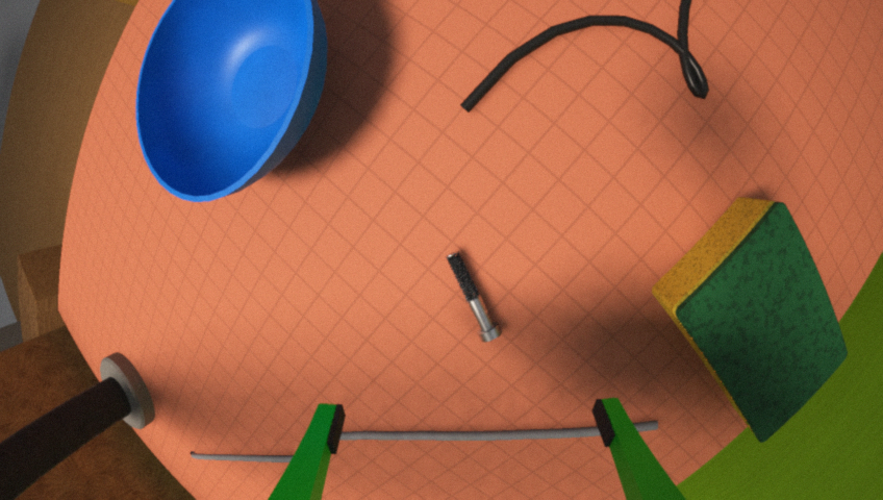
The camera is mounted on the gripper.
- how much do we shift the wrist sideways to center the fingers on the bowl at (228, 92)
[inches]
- left: 5.8 in
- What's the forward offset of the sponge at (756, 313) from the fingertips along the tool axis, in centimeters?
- roughly 1.8 cm
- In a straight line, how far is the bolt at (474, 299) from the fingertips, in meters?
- roughly 0.073 m
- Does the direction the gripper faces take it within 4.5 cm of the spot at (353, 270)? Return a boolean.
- false
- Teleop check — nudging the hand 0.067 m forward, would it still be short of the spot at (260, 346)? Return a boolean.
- true
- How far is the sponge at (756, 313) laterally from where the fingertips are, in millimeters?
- right: 132 mm
